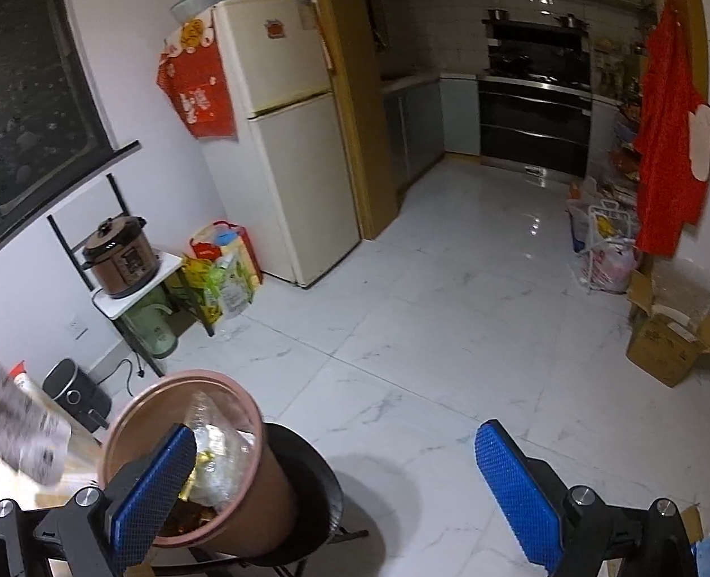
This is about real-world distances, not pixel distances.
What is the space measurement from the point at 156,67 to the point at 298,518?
73.84 inches

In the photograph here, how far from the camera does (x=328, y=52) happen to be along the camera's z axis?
1304mm

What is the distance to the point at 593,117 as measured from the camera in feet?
5.981

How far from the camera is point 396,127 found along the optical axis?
6.824 feet

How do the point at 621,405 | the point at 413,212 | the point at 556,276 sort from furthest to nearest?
1. the point at 413,212
2. the point at 556,276
3. the point at 621,405

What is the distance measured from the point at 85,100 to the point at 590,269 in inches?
100.34

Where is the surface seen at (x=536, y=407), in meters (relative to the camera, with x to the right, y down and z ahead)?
(0.638, 0.393, 1.038)

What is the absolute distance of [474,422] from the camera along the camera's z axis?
1038mm

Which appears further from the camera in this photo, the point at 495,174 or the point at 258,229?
the point at 495,174

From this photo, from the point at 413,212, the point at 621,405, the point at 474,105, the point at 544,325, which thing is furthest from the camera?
the point at 474,105

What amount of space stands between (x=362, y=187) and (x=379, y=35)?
187.5 cm

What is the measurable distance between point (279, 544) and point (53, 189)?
1.652 m

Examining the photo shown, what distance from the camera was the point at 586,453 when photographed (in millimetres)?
857

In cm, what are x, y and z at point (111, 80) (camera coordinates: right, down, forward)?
(-106.6, -99.1, 107.1)

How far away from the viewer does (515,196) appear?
87.10 inches

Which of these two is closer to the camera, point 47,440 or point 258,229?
point 47,440

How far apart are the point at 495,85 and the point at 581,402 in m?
2.307

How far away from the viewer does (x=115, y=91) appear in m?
1.111

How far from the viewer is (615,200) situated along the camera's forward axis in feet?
5.001

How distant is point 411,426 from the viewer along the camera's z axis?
1.070 meters

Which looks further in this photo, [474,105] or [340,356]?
[474,105]

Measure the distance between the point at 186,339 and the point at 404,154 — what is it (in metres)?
1.808

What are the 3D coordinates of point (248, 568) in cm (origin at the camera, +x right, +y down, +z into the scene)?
(-30.4, 81.4, 73.6)
